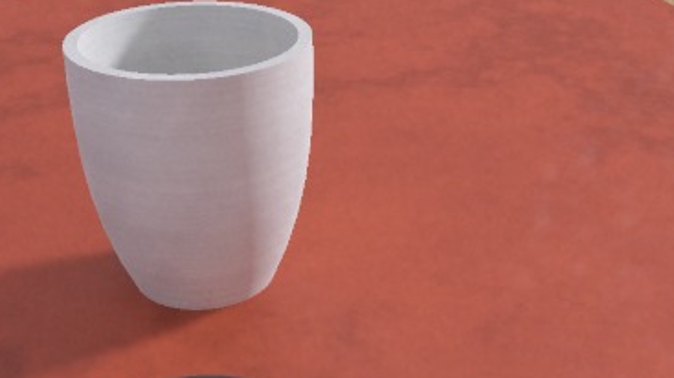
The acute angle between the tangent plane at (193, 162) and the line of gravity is 4 degrees.
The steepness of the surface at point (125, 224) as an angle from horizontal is 78 degrees.
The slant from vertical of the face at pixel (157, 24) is 0 degrees.
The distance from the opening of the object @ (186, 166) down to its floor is 8.9cm.
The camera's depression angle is 27 degrees.
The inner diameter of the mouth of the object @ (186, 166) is 7.3cm.
